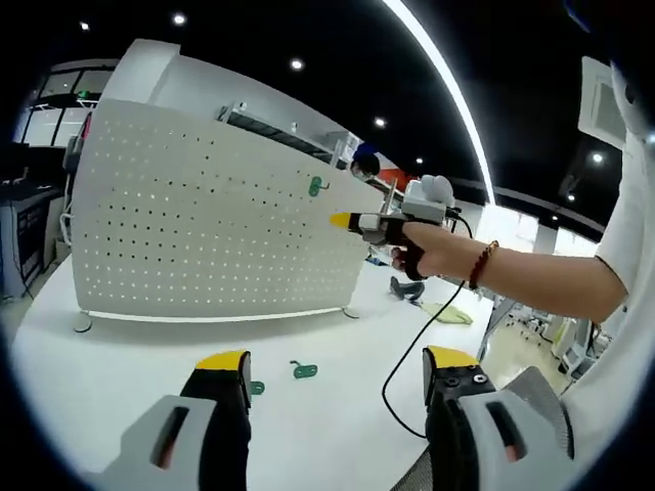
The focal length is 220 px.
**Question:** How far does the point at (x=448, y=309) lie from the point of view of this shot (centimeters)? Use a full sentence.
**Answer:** From the lens, the point at (x=448, y=309) is about 86.4cm away.

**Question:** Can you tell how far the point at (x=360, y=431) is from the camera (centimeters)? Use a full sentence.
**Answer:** The z-distance from the camera to the point at (x=360, y=431) is 22.4cm.

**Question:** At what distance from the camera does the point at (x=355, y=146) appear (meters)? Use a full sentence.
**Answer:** The z-distance from the camera to the point at (x=355, y=146) is 3.014m.

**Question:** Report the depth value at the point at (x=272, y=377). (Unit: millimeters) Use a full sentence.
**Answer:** The point at (x=272, y=377) sits 293mm from the camera.

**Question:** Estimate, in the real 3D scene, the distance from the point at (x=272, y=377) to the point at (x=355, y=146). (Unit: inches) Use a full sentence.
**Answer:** In the real scene, the point at (x=272, y=377) and the point at (x=355, y=146) are separated by 129.1in, point to point.

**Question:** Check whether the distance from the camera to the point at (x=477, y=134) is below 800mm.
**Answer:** no

